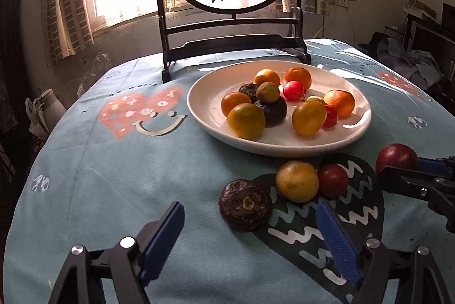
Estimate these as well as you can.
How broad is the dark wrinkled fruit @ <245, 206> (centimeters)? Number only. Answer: 4.3
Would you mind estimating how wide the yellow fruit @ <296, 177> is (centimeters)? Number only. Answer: 3.6
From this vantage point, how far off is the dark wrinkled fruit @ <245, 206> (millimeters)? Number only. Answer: 145
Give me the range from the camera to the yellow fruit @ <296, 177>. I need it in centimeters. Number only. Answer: 15.0
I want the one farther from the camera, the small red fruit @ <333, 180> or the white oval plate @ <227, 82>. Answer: white oval plate
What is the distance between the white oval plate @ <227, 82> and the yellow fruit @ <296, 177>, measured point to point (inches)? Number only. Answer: 9.0
